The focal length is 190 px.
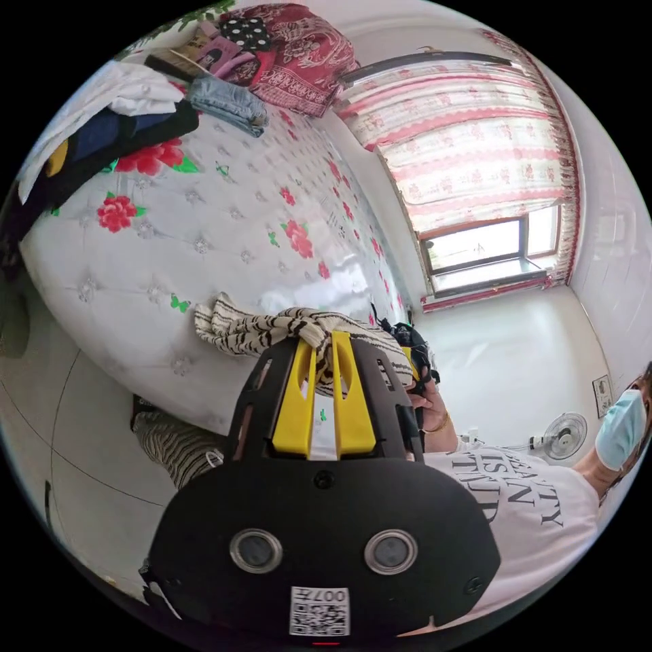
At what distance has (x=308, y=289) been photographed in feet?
1.90

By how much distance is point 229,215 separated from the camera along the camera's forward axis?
35.7cm

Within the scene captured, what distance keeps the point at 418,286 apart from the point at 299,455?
8.399ft

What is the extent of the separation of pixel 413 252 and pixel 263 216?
1924mm

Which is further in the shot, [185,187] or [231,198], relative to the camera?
[231,198]

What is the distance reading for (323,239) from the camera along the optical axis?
74.3cm

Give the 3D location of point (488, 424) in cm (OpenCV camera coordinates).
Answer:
(160.5, 93.6, 135.2)

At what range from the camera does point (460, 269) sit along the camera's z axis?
82.09 inches

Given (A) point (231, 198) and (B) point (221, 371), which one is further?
(A) point (231, 198)

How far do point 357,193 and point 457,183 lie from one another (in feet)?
3.10

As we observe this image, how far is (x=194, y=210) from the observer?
28.0cm

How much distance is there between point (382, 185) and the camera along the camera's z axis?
1.42 metres

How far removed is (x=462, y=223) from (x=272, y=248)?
210.5 cm

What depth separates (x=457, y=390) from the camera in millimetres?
1734

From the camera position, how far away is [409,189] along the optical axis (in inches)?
54.53

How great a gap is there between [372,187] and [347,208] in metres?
0.66

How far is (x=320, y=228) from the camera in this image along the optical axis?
742 mm

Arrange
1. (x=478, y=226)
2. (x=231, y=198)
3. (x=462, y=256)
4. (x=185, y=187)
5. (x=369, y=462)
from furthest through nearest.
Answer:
(x=462, y=256) → (x=478, y=226) → (x=231, y=198) → (x=185, y=187) → (x=369, y=462)

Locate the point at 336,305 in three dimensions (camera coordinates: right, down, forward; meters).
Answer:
(0.032, -0.093, 0.719)

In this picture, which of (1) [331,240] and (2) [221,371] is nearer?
(2) [221,371]

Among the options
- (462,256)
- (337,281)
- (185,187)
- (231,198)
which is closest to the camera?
(185,187)

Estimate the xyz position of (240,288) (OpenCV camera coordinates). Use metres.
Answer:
(-0.182, -0.087, 0.367)

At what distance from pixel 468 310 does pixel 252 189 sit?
2680mm
